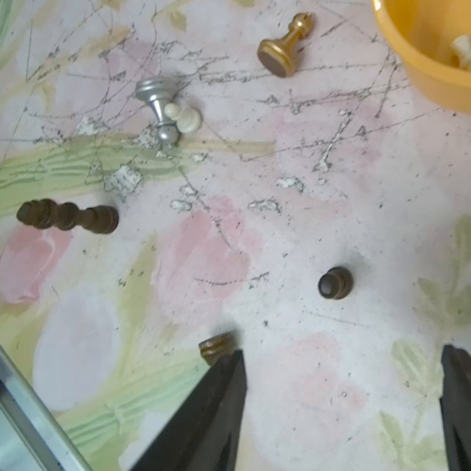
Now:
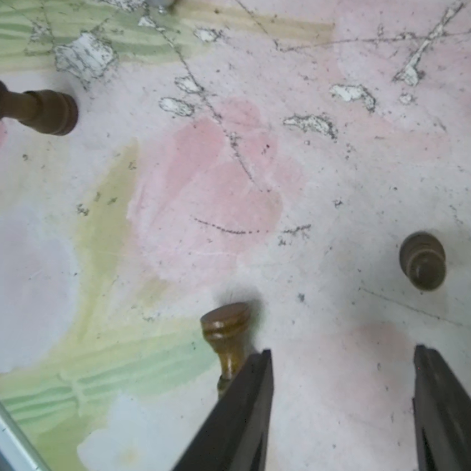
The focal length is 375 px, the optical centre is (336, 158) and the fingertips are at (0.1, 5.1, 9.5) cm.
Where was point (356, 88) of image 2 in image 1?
[291, 178]
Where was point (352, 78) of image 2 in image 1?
[288, 172]
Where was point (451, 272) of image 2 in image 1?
[359, 291]
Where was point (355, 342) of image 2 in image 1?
[302, 350]
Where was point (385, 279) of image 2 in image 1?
[318, 302]
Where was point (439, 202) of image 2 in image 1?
[348, 245]
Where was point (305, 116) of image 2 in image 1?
[261, 200]
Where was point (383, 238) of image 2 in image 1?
[315, 274]
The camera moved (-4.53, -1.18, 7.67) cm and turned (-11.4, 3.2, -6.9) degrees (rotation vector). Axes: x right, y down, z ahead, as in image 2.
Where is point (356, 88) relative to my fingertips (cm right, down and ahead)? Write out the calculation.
Match in image 1: (291, 178)
Lens distortion: small
Corrected for the turn = (291, 178) rotated by (11.4, -3.2, 6.9) degrees = (271, 96)
Parallax in x = 271 - 356 = -85 px
Pixels from centre = 271 - 336 = -65 px
Depth = (focal length * move right - pixels from centre * move ahead) / parallax = (375 * (-4.53) - (-65) * 7.67) / (-85) = (-1698.75 - (-498.55)) / (-85) = -1200.2 / (-85) = 14.1 cm
Right of the camera = (x - centre x) * depth / focal length = (356 - 336) * 14.1 / 375 = 0.8 cm
Down from the camera = (y - centre y) * depth / focal length = (88 - 158) * 14.1 / 375 = -2.6 cm
Offset = (right, down, depth) - fingertips = (0.8, -2.6, 14.1) - (0.1, 5.1, 9.5) = (0.7, -7.7, 4.6) cm
Would the fingertips close on that exact spot? no
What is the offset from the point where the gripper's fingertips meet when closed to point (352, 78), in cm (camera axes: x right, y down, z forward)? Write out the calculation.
Match in image 1: (288, 172)
Lens distortion: small
Corrected for the turn = (288, 172) rotated by (11.4, -3.2, 6.9) degrees = (269, 89)
Parallax in x = 269 - 352 = -83 px
Pixels from centre = 269 - 336 = -67 px
Depth = (focal length * move right - pixels from centre * move ahead) / parallax = (375 * (-4.53) - (-67) * 7.67) / (-83) = (-1698.75 - (-513.89)) / (-83) = -1184.86 / (-83) = 14.3 cm
Right of the camera ~ 0.6 cm
Down from the camera ~ -2.9 cm
Offset = (right, down, depth) - fingertips = (0.6, -2.9, 14.3) - (0.1, 5.1, 9.5) = (0.5, -8.0, 4.8) cm
Would the fingertips close on that exact spot? no
